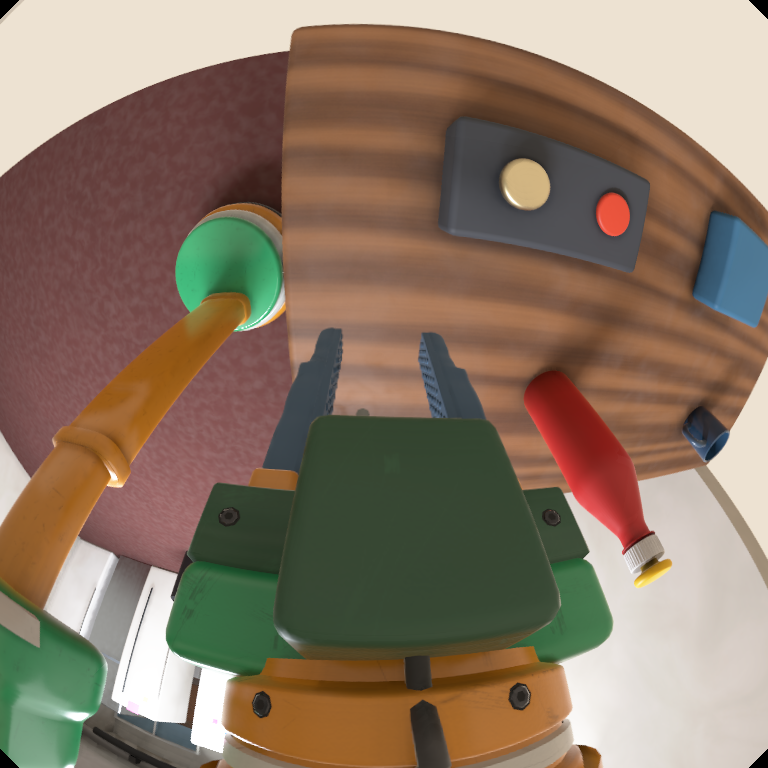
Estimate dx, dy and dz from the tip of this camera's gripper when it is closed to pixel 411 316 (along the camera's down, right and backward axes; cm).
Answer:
(-4.0, 2.6, -11.4)

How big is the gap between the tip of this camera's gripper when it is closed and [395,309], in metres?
0.120

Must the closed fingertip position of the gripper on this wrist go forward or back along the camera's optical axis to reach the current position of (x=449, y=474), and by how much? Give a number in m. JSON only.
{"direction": "back", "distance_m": 0.126}

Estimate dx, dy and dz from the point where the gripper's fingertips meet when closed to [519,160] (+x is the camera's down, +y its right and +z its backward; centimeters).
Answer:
(-11.9, 8.6, 1.4)

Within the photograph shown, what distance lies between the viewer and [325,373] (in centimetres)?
12.3

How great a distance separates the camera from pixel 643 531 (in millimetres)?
158

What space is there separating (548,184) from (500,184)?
1.32 inches

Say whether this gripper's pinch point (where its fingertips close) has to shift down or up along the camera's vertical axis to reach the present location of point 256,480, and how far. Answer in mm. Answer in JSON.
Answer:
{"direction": "down", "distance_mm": 45}

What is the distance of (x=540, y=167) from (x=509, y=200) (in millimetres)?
33

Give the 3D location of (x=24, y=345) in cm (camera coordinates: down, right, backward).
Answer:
(-23.5, -219.6, -103.6)

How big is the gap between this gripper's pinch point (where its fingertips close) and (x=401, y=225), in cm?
12.9

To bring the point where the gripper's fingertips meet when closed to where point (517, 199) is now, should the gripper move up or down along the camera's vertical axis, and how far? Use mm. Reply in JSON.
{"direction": "up", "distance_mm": 96}

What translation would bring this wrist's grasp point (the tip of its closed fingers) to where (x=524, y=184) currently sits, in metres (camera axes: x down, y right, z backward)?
(-0.105, 0.090, 0.007)

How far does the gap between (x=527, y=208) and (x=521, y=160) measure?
0.107 ft

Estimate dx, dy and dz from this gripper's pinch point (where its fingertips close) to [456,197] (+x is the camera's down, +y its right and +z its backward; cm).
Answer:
(-10.5, 5.0, -1.9)

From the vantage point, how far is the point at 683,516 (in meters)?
0.570

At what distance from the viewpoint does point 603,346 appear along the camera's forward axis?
30.0cm

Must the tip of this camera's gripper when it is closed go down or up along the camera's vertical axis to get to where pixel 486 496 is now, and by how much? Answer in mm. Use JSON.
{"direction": "down", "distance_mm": 35}

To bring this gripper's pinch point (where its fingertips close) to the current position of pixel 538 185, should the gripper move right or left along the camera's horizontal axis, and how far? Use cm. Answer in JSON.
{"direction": "right", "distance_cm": 10.0}

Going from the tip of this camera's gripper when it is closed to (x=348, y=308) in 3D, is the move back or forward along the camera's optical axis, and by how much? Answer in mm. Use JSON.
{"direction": "forward", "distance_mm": 108}
